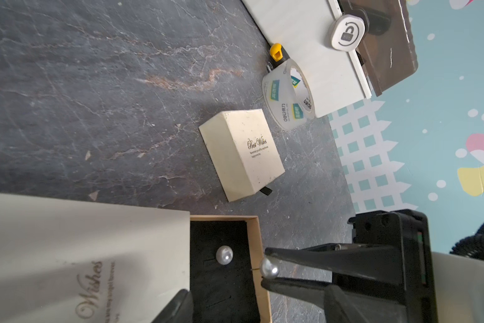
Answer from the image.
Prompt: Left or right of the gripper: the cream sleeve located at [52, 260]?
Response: left

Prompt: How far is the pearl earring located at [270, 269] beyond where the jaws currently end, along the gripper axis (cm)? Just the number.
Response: 3.0

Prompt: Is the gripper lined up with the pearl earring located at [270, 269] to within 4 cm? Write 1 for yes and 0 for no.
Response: 1

